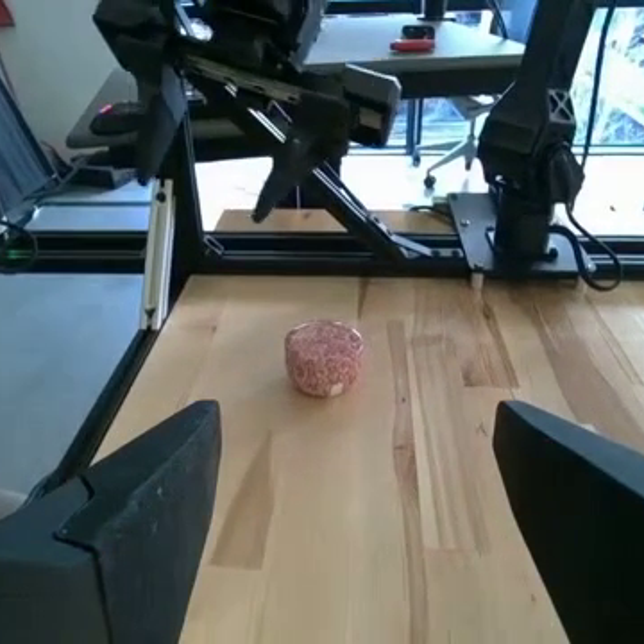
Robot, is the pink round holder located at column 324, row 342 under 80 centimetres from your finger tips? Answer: yes
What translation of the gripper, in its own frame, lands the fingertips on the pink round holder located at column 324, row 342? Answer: left 0.3 centimetres; down 12.0 centimetres; forward 32.6 centimetres
